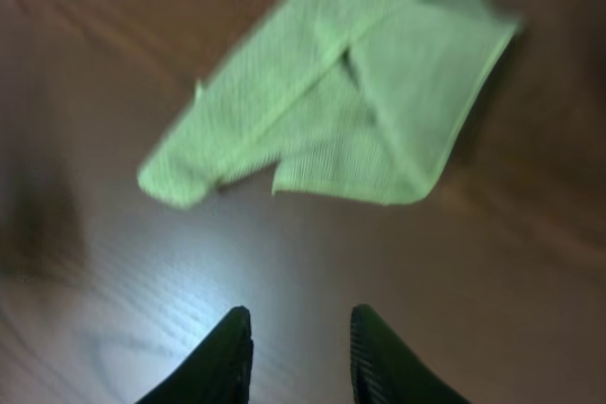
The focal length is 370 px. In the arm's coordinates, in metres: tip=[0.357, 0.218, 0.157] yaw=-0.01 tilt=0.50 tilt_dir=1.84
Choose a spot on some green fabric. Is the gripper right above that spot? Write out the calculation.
Green fabric: at (338, 97)
Where the gripper would land: (332, 261)
Offset right in the picture ≈ 0.005 m
Offset up in the picture ≈ 0.117 m
Picture right, in the arm's axes = (cos(yaw), sin(yaw)) = (cos(-0.01), sin(-0.01)) = (1.000, -0.010)
Picture up, in the arm's axes = (-sin(yaw), cos(yaw)) = (0.010, 1.000)
Move = offset right × picture right + offset up × picture up = 0.005 × (1.000, -0.010) + 0.117 × (0.010, 1.000) = (0.006, 0.117) m
Target = tip + move = (0.357, 0.218) + (0.006, 0.117) = (0.363, 0.335) m
Distance to move = √(0.006² + 0.117²) = 0.117 m
Lined up (within 0.02 m)? 0.117 ≥ 0.02, so no
